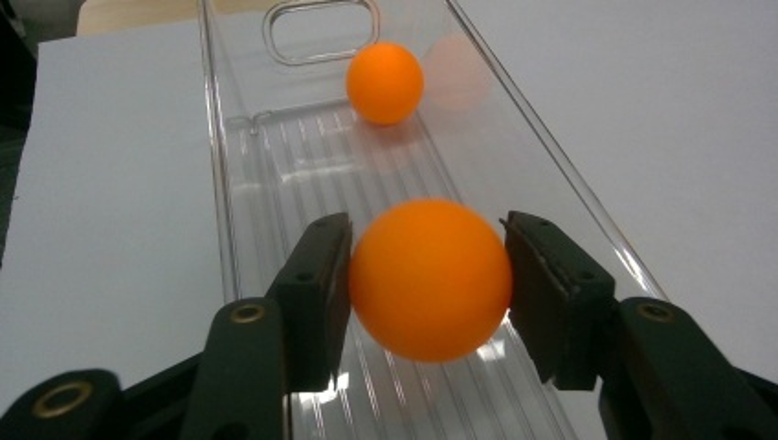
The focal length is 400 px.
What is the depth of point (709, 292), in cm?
17.8
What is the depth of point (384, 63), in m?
0.193
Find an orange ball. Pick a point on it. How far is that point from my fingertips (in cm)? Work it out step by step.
Where the fingertips would meet: pixel (423, 246), depth ≈ 11.4 cm
Orange ball: pixel (430, 281), depth ≈ 7.5 cm
Forward = object depth − fingertip depth = 7.5 − 11.4 = -3.9 cm
Right of the fingertips ≈ -0.2 cm
Down from the fingertips ≈ 0.4 cm
Straight-line distance = √(forward² + right² + down²) = √((-3.9)² + (-0.2)² + 0.4²) = 3.9 cm
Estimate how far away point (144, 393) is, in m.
0.062
